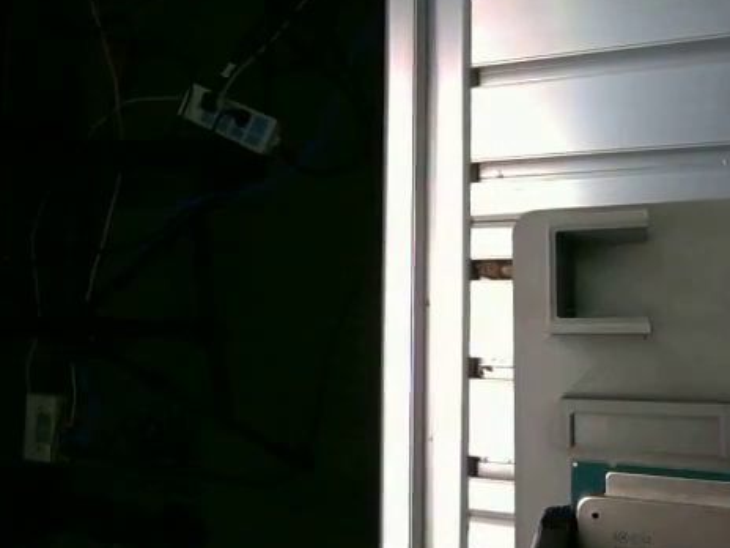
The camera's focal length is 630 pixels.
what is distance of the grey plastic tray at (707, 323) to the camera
roughly 18.6 cm
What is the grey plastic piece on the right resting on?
A slotted metal surface
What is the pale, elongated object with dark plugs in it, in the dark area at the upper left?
A power strip
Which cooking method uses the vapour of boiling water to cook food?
Steaming
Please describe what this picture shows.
A grey plastic piece with recessed shapes rests on a brightly lit, slotted metal surface on the right, while the dark area on the left contains cables and a power strip.
